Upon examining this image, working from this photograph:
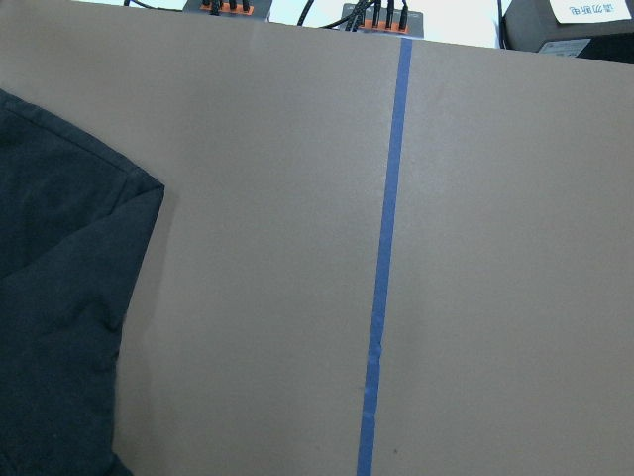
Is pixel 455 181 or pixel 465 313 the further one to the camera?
pixel 455 181

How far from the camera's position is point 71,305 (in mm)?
341

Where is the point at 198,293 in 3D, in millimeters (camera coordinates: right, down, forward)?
(-91, 43, 350)

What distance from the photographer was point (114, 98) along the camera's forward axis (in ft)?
1.292

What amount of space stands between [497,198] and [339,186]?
0.130 metres

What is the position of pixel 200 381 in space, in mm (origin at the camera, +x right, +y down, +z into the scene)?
(-85, 105, 332)

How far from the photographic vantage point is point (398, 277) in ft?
1.167

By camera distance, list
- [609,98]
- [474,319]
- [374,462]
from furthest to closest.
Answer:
[609,98] > [474,319] > [374,462]

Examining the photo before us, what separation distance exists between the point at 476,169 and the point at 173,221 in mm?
252

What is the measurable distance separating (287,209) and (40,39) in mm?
275

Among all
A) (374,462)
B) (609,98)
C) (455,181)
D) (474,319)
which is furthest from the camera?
(609,98)

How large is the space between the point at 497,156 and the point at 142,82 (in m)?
0.311

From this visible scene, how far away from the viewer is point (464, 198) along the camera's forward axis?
1.230 feet

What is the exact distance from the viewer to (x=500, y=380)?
336 millimetres

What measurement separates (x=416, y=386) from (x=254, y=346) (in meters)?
0.122

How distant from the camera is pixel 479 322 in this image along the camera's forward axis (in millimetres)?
348

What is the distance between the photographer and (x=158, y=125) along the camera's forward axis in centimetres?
38.8

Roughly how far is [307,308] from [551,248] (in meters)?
0.200

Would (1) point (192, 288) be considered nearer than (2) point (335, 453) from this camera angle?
No

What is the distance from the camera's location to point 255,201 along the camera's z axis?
0.371 m

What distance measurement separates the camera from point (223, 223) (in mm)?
365

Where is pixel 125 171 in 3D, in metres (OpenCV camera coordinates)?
(-0.155, -0.052, 0.367)

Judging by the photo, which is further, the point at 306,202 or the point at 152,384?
the point at 306,202
